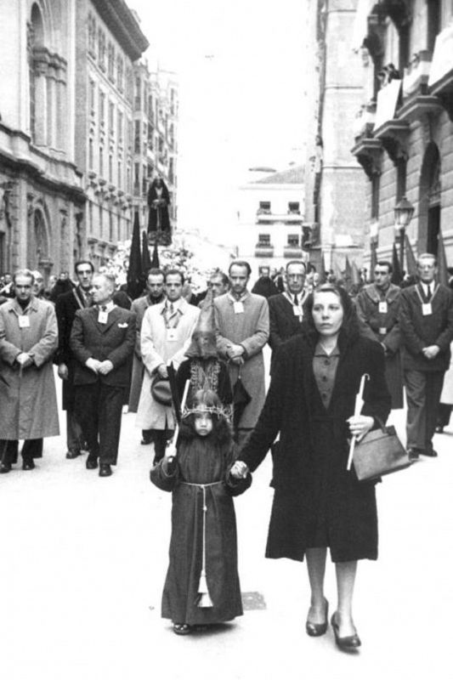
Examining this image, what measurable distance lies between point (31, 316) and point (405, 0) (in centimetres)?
1976

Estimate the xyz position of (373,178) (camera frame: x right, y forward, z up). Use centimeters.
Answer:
(477, 3134, 523)

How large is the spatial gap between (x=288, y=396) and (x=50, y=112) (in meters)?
45.5

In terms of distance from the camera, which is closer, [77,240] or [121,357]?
[121,357]

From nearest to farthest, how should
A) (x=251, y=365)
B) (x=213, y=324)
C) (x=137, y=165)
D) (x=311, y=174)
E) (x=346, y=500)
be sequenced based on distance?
(x=346, y=500), (x=213, y=324), (x=251, y=365), (x=311, y=174), (x=137, y=165)

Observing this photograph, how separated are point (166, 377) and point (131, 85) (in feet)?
214

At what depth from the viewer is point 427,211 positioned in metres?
24.9

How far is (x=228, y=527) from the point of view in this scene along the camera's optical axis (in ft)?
17.2

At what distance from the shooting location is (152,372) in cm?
924

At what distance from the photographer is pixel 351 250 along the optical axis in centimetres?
4494

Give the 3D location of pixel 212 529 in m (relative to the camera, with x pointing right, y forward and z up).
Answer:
(-0.07, 5.19, -1.02)

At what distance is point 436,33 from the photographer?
24.2 meters

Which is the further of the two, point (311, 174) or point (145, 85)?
point (145, 85)

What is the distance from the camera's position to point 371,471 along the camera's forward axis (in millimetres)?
4742

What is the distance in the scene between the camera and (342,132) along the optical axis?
45.1m

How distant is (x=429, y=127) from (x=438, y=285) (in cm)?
1447

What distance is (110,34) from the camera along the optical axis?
6206 centimetres

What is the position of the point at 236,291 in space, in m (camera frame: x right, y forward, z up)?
(0.10, 9.68, 0.48)

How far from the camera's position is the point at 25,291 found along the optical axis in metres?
9.77

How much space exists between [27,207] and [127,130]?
31581 mm

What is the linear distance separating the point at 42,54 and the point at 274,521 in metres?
45.3

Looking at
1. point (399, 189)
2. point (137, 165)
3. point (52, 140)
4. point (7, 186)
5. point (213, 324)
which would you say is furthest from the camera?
point (137, 165)

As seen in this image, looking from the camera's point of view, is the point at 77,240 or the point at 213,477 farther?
the point at 77,240
